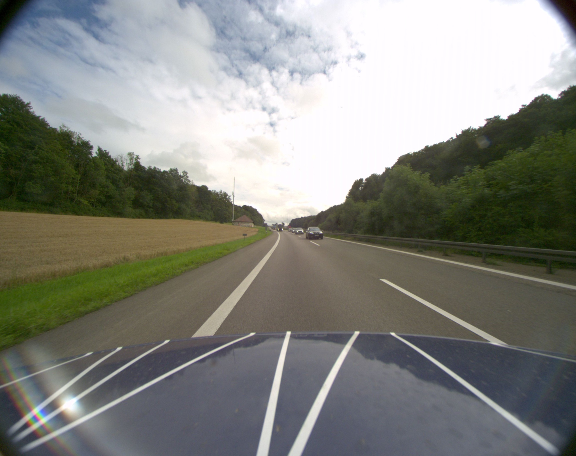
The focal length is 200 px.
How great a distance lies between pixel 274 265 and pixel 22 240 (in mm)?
20423

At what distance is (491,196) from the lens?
11.0 meters

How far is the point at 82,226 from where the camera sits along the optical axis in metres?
29.1

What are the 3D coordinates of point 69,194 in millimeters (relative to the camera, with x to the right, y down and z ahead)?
(-58937, -9557, 54127)

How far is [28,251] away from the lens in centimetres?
1191

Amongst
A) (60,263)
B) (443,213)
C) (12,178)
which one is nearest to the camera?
(60,263)

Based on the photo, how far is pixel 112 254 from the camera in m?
13.7

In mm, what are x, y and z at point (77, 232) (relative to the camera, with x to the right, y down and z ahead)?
(-23361, 258, 22362)

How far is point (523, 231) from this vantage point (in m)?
8.97

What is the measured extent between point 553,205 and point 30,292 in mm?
20352

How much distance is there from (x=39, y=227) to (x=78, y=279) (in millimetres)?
23091

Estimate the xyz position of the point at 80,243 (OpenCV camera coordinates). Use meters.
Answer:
(-17.14, 1.06, 16.58)

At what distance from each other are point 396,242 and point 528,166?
7.21 meters

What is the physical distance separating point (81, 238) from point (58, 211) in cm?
4953

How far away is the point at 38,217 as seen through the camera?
3508cm

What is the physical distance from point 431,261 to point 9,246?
2417 cm

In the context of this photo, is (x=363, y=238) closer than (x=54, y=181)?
Yes

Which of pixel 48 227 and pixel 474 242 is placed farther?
pixel 48 227

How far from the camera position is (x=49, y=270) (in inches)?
355

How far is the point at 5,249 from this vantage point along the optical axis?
1200 cm

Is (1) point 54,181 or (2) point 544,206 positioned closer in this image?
(2) point 544,206

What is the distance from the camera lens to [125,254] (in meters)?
14.1

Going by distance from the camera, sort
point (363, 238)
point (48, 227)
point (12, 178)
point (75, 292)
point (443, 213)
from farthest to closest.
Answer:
point (12, 178) > point (48, 227) > point (363, 238) > point (443, 213) > point (75, 292)
